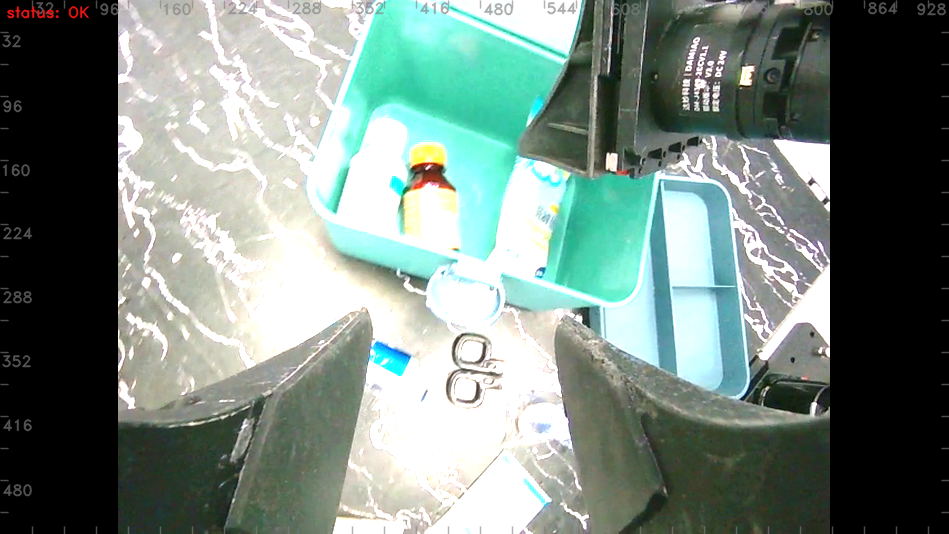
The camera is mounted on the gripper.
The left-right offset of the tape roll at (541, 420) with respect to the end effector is 0.064 metres to the right.
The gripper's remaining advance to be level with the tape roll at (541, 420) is 0.058 metres.
